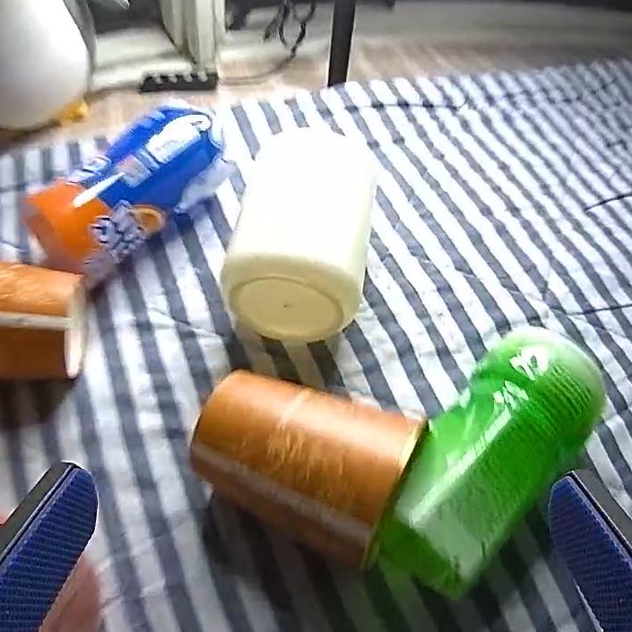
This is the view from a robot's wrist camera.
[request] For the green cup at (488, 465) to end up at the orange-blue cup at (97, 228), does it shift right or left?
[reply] left
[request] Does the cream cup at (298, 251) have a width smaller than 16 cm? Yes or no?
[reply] Yes
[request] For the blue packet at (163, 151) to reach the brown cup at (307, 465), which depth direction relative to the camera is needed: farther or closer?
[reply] closer
